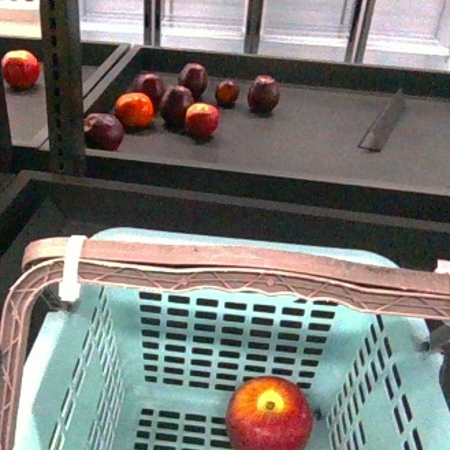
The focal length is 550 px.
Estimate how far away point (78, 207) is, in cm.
89.6
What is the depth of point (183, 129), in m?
1.295
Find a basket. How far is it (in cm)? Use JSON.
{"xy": [183, 342], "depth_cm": 56.1}
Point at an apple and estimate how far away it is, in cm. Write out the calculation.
Location: (268, 420)
Edges: (227, 407), (307, 437)
Size in pixels = sqrt((307 - 227)**2 + (437 - 407)**2) = 85 px
Actual size ~ 7.9 cm
Depth = focal length * actual size / size in pixels = 550 * 7.9 / 85 = 51.1 cm
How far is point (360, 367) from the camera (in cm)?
50.7
